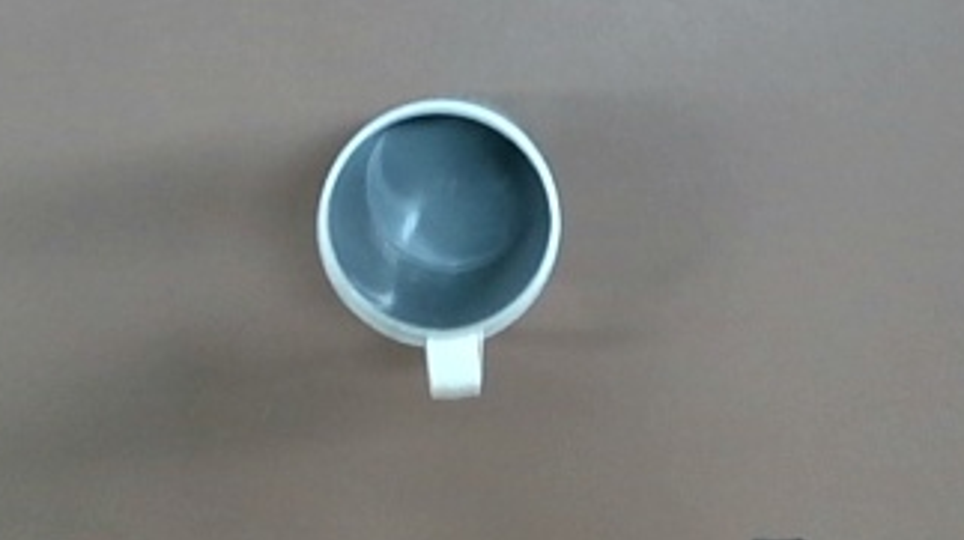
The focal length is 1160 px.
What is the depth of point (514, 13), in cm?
46.9
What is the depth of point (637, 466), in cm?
49.0
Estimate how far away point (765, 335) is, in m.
0.48
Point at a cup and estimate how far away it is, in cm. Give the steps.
Pixel: (437, 222)
Endpoints: (355, 136), (523, 310)
Apparent size = √((523 - 355)² + (310 - 136)²) = 242 px
Physical size ≈ 9.3 cm
Depth = focal length × physical size / apparent size = 1160 × 9.3 / 242 = 44.6 cm
